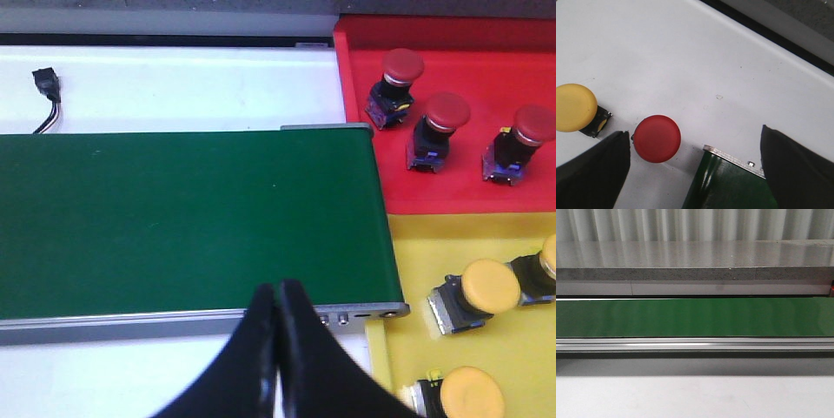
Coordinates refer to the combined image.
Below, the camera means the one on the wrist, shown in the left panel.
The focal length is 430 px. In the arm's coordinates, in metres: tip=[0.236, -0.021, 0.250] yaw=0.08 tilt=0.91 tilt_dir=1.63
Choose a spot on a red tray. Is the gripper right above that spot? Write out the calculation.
Red tray: at (452, 187)
Where the gripper would land: (280, 412)
Gap right in the image ≈ 0.170 m
Gap up in the image ≈ 0.192 m
Image right, in the arm's axes = (cos(yaw), sin(yaw)) = (cos(0.08), sin(0.08)) = (0.997, 0.080)
Image up, in the arm's axes = (-sin(yaw), cos(yaw)) = (-0.080, 0.997)
Move = gap right × image right + gap up × image up = 0.170 × (0.997, 0.080) + 0.192 × (-0.080, 0.997) = (0.154, 0.205) m
Goal = tip + move = (0.236, -0.021) + (0.154, 0.205) = (0.390, 0.184) m
Length of the move = √(0.154² + 0.205²) = 0.256 m
Lined up (within 0.02 m)? 0.256 ≥ 0.02, so no
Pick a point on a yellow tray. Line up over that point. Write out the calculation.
Yellow tray: at (434, 270)
Where the gripper would land: (280, 412)
Gap right in the image ≈ 0.137 m
Gap up in the image ≈ 0.109 m
Image right, in the arm's axes = (cos(yaw), sin(yaw)) = (cos(0.08), sin(0.08)) = (0.997, 0.080)
Image up, in the arm's axes = (-sin(yaw), cos(yaw)) = (-0.080, 0.997)
Move = gap right × image right + gap up × image up = 0.137 × (0.997, 0.080) + 0.109 × (-0.080, 0.997) = (0.128, 0.120) m
Goal = tip + move = (0.236, -0.021) + (0.128, 0.120) = (0.364, 0.099) m
Length of the move = √(0.128² + 0.120²) = 0.175 m
Lined up to begin with (within 0.02 m)? 0.175 ≥ 0.02, so no
